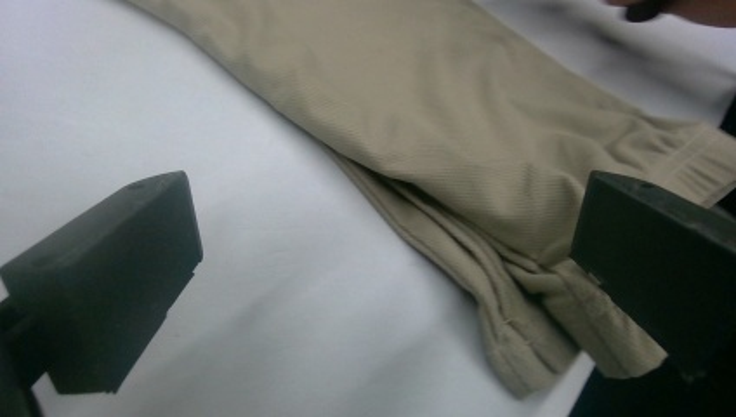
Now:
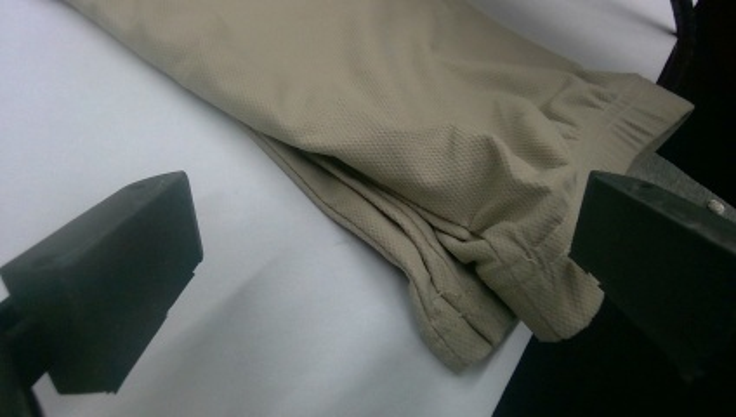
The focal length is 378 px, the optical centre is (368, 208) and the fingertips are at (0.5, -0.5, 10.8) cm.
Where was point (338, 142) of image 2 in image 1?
[419, 171]
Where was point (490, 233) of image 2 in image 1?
[562, 268]
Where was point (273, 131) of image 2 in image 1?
[358, 156]
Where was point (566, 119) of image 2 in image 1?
[632, 162]
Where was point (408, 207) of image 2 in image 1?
[480, 236]
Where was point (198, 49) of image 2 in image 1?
[293, 78]
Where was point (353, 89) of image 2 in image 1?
[427, 121]
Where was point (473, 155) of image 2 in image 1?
[548, 193]
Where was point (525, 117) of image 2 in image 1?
[592, 158]
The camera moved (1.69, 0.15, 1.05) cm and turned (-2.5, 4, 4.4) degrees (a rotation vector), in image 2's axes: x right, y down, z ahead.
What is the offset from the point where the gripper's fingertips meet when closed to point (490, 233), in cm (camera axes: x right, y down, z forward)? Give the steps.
Same point in image 1: (562, 268)
Lens distortion: small
Corrected for the turn = (562, 268) rotated by (2.5, -4, -4.4) degrees = (532, 236)
Disparity in x = 532 - 490 = 42 px
Pixels from centre = 532 - 368 = 164 px
Depth = (focal length * move right - pixels from centre * move ahead) / disparity = (378 * 1.69 - 164 * 1.05) / 42 = (638.82 - 172.2) / 42 = 466.62 / 42 = 11.1 cm
Right of the camera = (x - centre x) * depth / focal length = (490 - 368) * 11.1 / 378 = 3.6 cm
Down from the camera = (y - centre y) * depth / focal length = (233 - 208) * 11.1 / 378 = 0.7 cm
From the fingertips = (right, down, depth) - fingertips = (3.6, 0.7, 11.1) - (0.5, -0.5, 10.8) = (3.1, 1.2, 0.3) cm
Is that point where the fingertips would close? maybe
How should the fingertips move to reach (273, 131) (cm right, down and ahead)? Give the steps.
Same point in image 1: (358, 156)
Lens distortion: small
Corrected for the turn = (358, 156) rotated by (2.5, -4, -4.4) degrees = (327, 141)
Disparity in x = 327 - 273 = 54 px
Pixels from centre = 327 - 368 = -41 px
Depth = (focal length * move right - pixels from centre * move ahead) / disparity = (378 * 1.69 - (-41) * 1.05) / 54 = (638.82 - (-43.05)) / 54 = 681.87 / 54 = 12.6 cm
Right of the camera = (x - centre x) * depth / focal length = (273 - 368) * 12.6 / 378 = -3.2 cm
Down from the camera = (y - centre y) * depth / focal length = (131 - 208) * 12.6 / 378 = -2.6 cm
From the fingertips = (right, down, depth) - fingertips = (-3.2, -2.6, 12.6) - (0.5, -0.5, 10.8) = (-3.7, -2.1, 1.8) cm
Is that point where the fingertips would close? no
